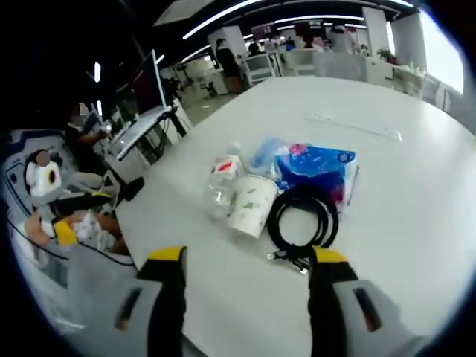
Teleop here, how wide is the white paper cup seen at <255, 193> so I can set the jaws? Use centimetres. -> Approximately 5.6cm.
What distance separates the white paper cup seen at <255, 193> from the camera? Use centimetres. -> Approximately 21.4cm.
What size is the white paper cup seen at <255, 193> along its longest edge? Use centimetres. -> Approximately 8.2cm.
